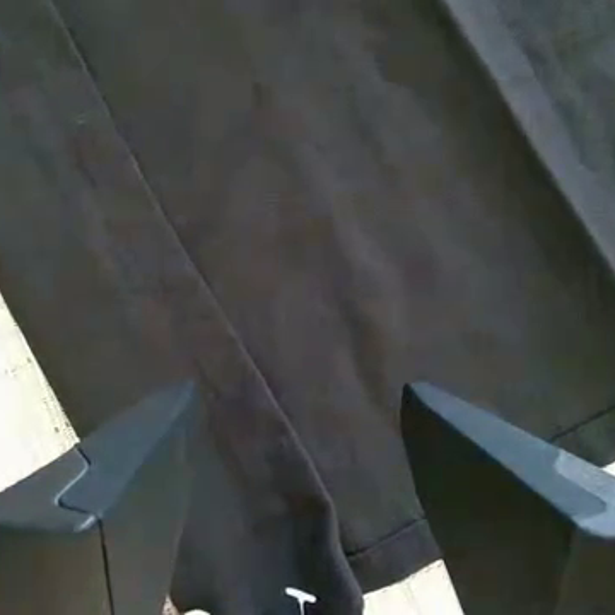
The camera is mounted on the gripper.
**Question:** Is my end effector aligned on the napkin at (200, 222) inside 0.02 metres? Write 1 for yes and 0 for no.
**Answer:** 0

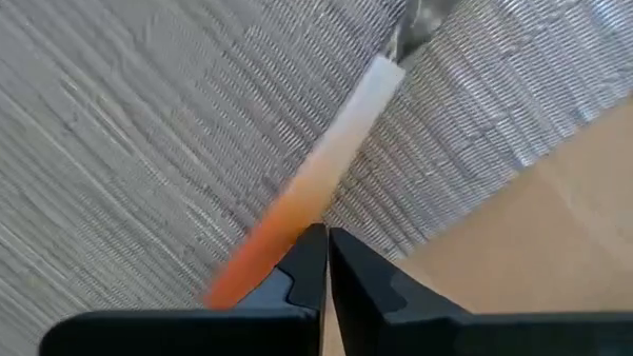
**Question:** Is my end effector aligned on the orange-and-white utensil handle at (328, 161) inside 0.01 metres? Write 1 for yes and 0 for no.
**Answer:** 0

